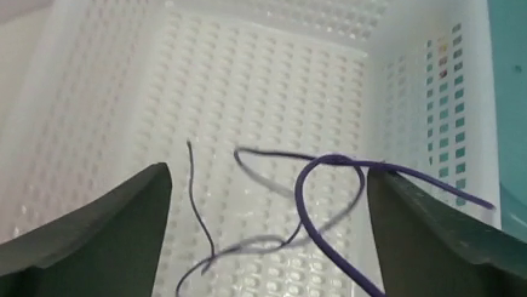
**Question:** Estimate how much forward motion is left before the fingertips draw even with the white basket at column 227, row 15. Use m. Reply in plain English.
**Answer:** To be level with the white basket, the gripper must still advance 0.231 m.

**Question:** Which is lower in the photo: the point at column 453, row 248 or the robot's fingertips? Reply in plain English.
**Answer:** The point at column 453, row 248 is lower in the photo.

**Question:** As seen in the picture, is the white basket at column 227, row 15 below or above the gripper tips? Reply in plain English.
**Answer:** The white basket at column 227, row 15 appears above the gripper tips in the picture.

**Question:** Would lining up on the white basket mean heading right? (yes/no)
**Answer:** No.

